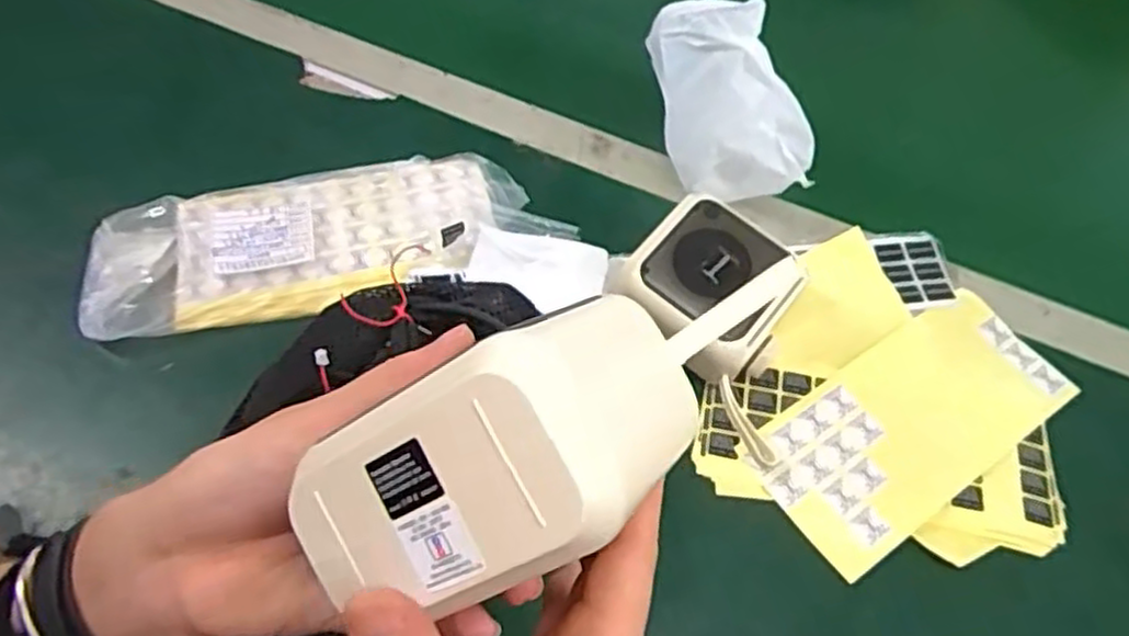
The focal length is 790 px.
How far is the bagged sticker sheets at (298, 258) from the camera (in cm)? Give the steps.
Edges: (77, 311), (580, 229)
Physical span ≈ 34.7 cm
Apparent span = √((580 - 77)² + (311 - 229)²) = 510 px
Distance = focal length × physical span / apparent span = 790 × 34.7 / 510 = 53.8 cm
